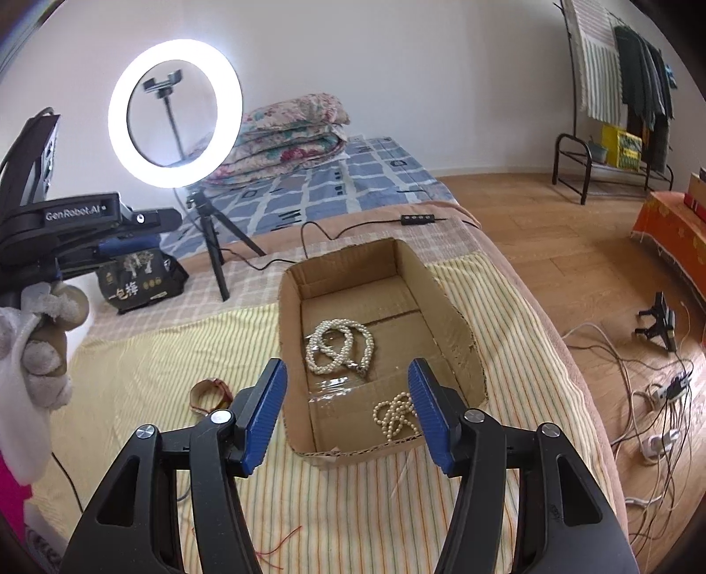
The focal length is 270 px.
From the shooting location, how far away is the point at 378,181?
2.597ft

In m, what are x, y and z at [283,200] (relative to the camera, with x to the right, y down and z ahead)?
(-0.203, -0.298, 0.819)

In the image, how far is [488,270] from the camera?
36.2 cm

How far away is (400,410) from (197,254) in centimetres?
61.4

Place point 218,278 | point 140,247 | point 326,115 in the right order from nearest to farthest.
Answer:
point 140,247
point 218,278
point 326,115

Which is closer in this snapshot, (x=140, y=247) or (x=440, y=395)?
(x=440, y=395)

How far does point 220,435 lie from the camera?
6.5 cm

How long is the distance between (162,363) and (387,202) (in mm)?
596

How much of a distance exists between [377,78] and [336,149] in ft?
2.087

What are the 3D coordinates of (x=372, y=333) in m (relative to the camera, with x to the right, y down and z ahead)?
(0.030, 0.047, 0.326)

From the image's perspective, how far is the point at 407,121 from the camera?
52.60 inches

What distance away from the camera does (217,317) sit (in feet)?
1.326

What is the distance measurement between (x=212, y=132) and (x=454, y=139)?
155.1cm

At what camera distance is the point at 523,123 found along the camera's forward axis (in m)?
1.249

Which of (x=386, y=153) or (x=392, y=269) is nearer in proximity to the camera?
(x=392, y=269)

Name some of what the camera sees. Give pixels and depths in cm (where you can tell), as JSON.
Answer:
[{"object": "lit ring light", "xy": [174, 113]}, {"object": "long coiled pearl necklace", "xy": [340, 347]}, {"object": "smaller pearl strand", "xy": [395, 415]}, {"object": "brown bracelet", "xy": [210, 393]}, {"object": "open cardboard box", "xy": [446, 309], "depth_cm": 26.6}]

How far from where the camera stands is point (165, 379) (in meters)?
0.331

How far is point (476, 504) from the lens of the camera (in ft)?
0.141
